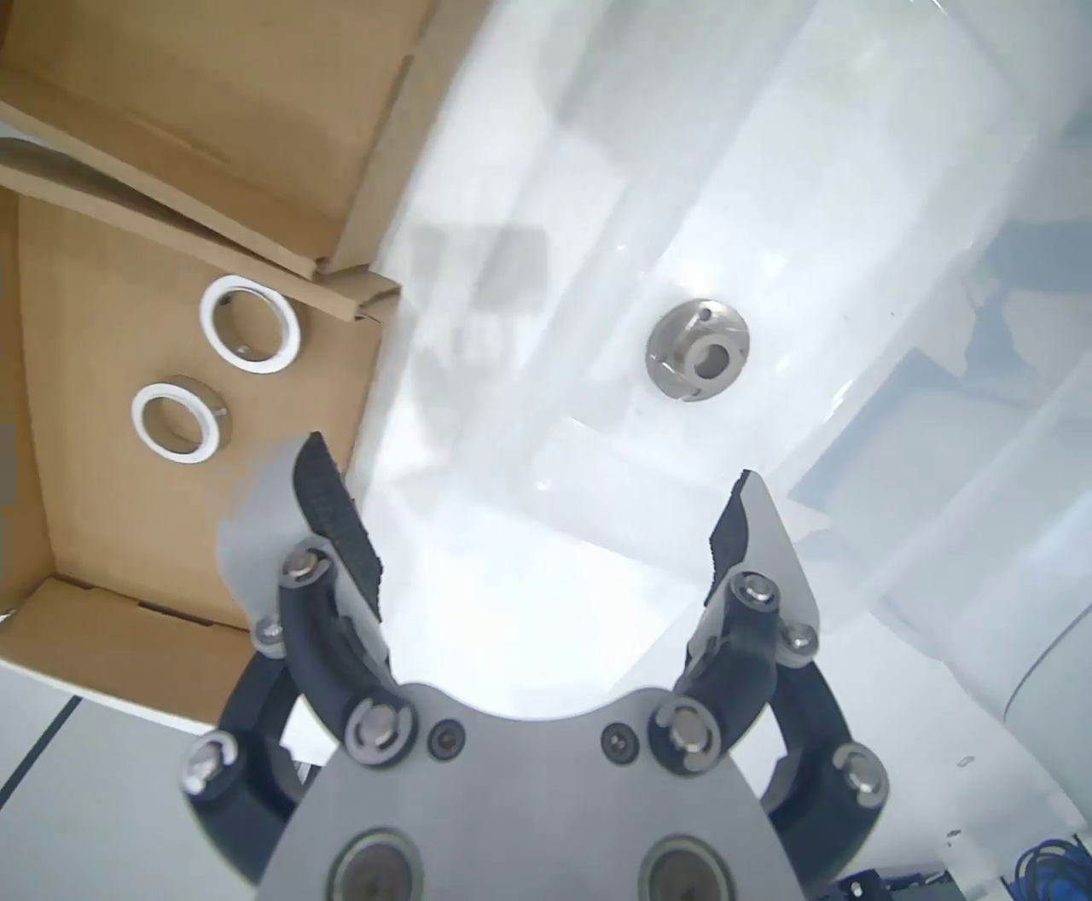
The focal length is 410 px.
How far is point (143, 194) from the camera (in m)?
0.142
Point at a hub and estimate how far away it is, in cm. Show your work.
Location: (697, 346)
Opposite edges: (654, 384), (740, 316)
Size in pixels = sqrt((740 - 654)^2 + (384 - 316)^2) = 110 px
Physical size: about 5.8 cm
Distance = focal length * physical size / size in pixels = 410 * 5.8 / 110 = 21.6 cm
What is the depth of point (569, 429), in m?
0.254
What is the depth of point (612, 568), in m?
0.310
